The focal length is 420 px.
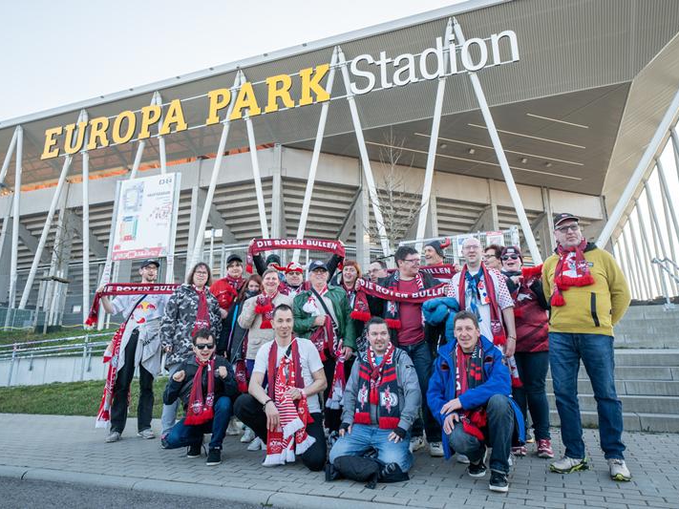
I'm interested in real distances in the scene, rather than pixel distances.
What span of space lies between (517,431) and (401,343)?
4.32 feet

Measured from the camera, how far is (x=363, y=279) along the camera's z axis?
468cm

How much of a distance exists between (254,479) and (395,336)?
1877 millimetres

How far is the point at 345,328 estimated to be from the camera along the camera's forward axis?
185 inches

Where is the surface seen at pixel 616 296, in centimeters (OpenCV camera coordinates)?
(248, 38, 369)

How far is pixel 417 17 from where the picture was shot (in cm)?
1564

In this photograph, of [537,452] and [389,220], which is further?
[389,220]

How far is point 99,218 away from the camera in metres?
24.0

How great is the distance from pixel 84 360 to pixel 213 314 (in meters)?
8.91

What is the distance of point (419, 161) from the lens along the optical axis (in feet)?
70.3

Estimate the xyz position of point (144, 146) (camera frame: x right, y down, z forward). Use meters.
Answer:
(-10.35, -5.74, 22.49)

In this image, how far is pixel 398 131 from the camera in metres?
18.9

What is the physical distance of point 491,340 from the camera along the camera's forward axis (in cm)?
409

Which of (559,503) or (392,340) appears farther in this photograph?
(392,340)

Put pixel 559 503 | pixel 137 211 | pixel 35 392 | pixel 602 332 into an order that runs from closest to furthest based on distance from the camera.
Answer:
pixel 559 503, pixel 602 332, pixel 35 392, pixel 137 211

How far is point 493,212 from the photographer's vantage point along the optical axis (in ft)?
74.3

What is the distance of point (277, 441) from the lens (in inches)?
156

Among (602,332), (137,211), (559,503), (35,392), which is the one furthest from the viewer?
(137,211)

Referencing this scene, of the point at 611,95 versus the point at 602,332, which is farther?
the point at 611,95

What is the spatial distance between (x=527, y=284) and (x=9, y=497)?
504 centimetres

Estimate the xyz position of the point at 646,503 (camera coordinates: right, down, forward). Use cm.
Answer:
(207, 168, 278)

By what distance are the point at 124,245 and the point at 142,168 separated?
1008 centimetres

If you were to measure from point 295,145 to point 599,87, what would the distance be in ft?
42.4
